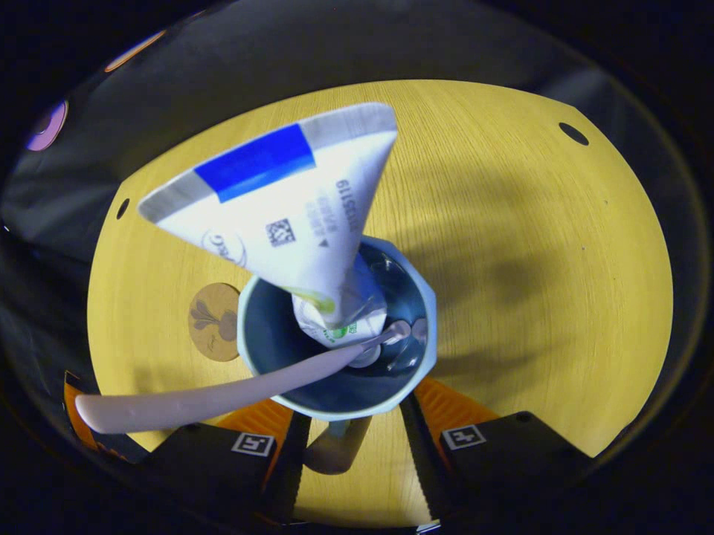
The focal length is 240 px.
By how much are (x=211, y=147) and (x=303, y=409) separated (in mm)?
397

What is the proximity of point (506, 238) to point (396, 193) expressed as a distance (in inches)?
4.19

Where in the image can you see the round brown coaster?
(213, 321)

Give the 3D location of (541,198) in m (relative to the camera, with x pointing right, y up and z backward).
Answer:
(0.184, 0.080, -0.177)

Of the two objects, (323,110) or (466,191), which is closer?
(466,191)

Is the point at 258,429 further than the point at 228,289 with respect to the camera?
No

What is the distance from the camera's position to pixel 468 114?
0.219 metres

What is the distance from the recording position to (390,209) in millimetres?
200

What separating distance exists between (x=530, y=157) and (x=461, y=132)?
88 mm

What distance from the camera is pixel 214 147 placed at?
27.4cm

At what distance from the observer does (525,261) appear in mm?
166

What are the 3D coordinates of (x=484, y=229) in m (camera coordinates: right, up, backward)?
(0.108, 0.037, -0.180)

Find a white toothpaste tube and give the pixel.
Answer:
(290, 208)

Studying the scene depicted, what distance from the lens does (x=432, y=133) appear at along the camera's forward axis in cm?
21.8

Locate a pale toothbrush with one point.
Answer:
[208, 397]

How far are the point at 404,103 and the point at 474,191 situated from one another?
177 mm

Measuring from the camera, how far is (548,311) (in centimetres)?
15.1

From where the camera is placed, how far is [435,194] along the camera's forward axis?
0.645ft

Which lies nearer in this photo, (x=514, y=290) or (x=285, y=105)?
(x=514, y=290)

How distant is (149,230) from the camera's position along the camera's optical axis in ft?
0.795

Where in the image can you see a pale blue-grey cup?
(268, 334)
